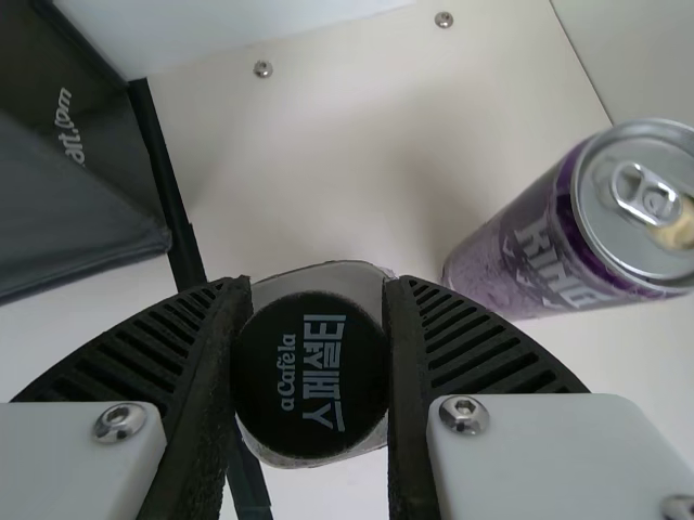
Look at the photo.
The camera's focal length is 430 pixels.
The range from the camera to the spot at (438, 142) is 295 mm.
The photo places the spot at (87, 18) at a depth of 243 mm.
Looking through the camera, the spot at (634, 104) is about 286 mm away.
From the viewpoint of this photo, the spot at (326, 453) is 93 mm away.
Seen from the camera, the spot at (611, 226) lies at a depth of 125 mm.
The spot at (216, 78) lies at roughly 300 mm from the camera.
